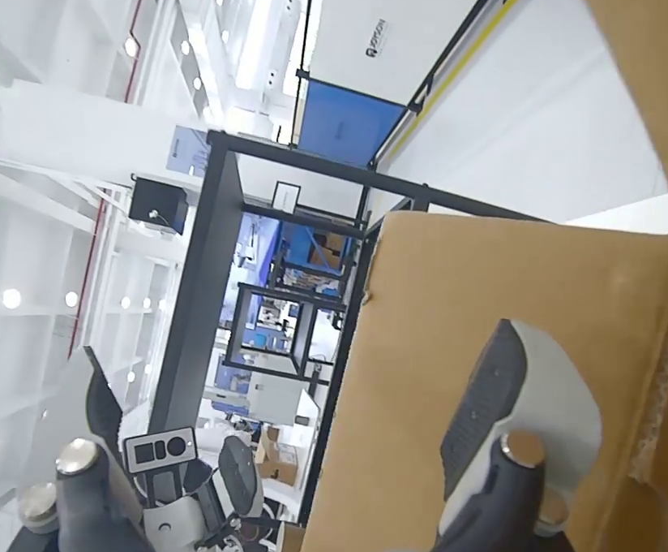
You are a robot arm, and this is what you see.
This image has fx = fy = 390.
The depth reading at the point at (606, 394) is 14.9 cm.
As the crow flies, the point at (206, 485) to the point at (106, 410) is 22.9 cm.
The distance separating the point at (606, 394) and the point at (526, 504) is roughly 11.0 cm.
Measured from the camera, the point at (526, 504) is 6.5 cm away.
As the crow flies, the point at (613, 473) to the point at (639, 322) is 5.7 cm.
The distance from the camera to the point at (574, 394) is 7.8 cm.
